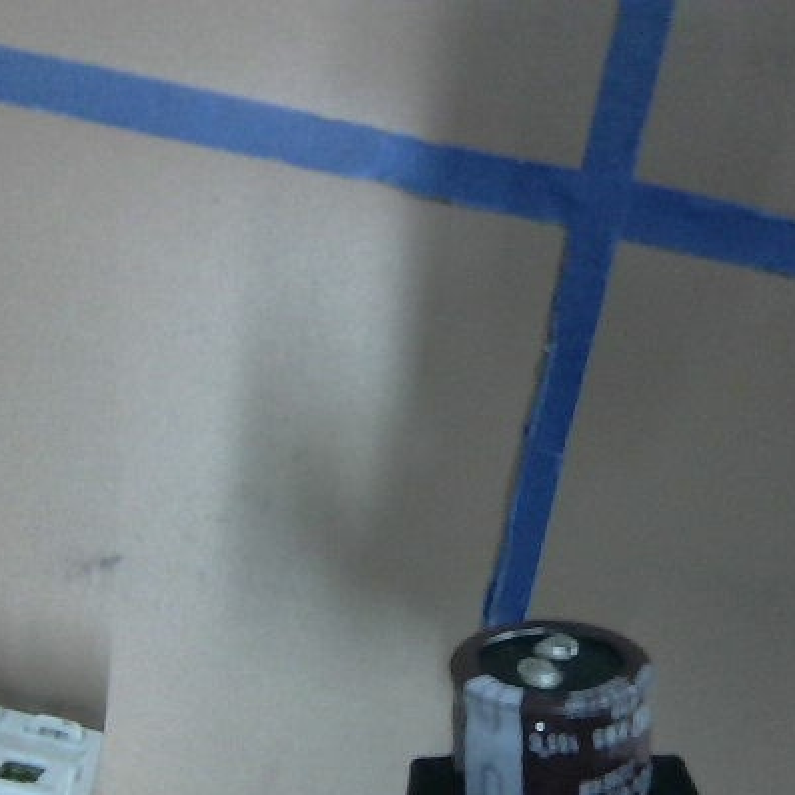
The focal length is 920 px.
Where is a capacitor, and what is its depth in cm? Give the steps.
Location: (554, 768)
Edge pixels: (464, 790), (648, 790)
Size in pixels = 648 − 464 = 184 px
Actual size ≈ 2.7 cm
Distance = focal length × actual size ÷ size in pixels = 920 × 2.7 ÷ 184 = 13.5 cm
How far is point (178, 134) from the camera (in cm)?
17.2
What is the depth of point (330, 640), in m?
0.200
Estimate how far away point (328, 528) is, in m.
0.193
